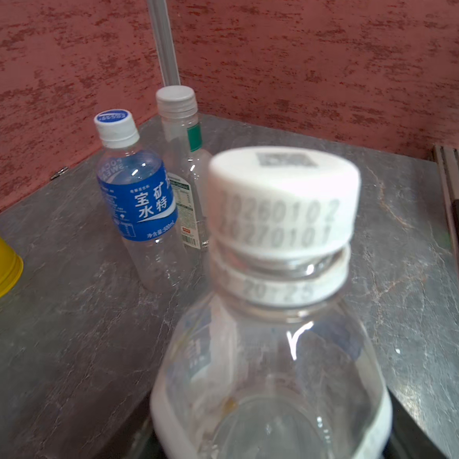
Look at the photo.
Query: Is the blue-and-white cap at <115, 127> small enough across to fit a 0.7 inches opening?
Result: no
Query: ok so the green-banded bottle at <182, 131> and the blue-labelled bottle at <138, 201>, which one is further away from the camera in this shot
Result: the green-banded bottle
